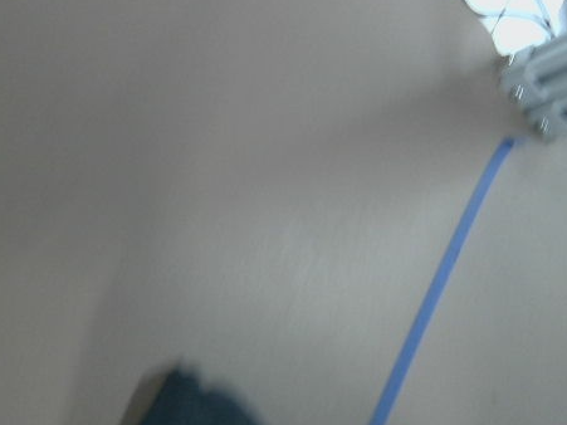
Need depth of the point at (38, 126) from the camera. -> The depth is 0.256 metres.
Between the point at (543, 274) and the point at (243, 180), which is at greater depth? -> The point at (543, 274).
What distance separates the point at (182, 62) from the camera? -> 0.301 metres, roughly.
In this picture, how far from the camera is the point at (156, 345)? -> Depth: 0.265 metres.
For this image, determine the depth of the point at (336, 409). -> Approximately 0.305 metres.
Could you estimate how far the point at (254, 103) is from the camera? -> Roughly 0.319 metres from the viewpoint.
